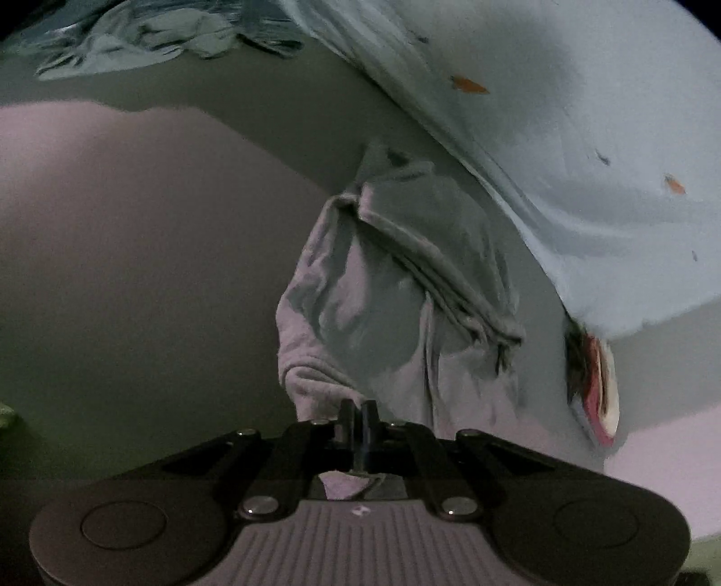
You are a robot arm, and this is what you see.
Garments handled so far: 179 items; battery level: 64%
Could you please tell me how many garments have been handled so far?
So far, 179 items have been handled.
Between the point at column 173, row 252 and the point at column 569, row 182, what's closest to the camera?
point at column 173, row 252
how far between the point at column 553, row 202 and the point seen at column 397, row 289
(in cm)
54.3
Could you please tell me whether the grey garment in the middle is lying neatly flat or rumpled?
Rumpled
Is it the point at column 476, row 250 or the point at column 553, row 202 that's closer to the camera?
point at column 476, row 250
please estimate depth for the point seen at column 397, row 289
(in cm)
34.4
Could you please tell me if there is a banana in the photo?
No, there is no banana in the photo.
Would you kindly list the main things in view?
Grey garment, white patterned cloth, bluish and grey fabric, small multicoloured bundle, black gripper
